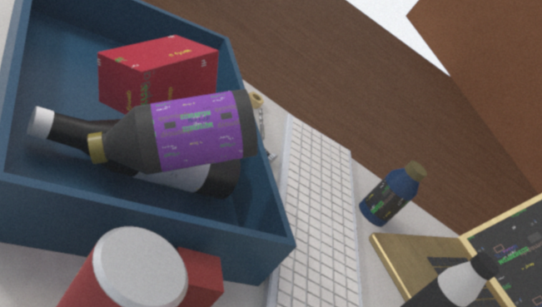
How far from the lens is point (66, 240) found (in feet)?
1.563

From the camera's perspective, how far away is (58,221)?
0.458 meters

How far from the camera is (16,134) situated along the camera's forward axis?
0.550 meters

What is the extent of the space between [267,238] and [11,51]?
1.063ft

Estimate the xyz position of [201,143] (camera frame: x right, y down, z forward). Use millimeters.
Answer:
(-66, -10, 513)

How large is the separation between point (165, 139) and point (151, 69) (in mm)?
105

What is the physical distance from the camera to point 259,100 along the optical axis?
89.7 cm

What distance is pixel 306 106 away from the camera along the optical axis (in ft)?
9.327

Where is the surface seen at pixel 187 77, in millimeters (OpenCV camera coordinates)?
(-96, -87, 622)

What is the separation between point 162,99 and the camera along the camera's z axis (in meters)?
0.602

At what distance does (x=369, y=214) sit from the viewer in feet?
2.743

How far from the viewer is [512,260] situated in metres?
0.902

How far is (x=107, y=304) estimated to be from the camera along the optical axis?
36.2 cm

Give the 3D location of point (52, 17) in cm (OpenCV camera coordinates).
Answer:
(-30.3, -18.8, 73.7)
